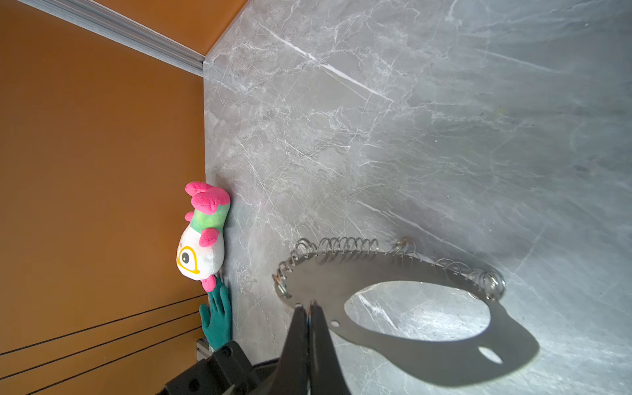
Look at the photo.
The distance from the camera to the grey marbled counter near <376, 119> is 26.3 cm.
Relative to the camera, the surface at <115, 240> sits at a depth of 48.4 cm.
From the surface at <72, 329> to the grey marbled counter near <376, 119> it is 64.4 cm.
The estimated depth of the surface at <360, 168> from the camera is 27.5 cm.
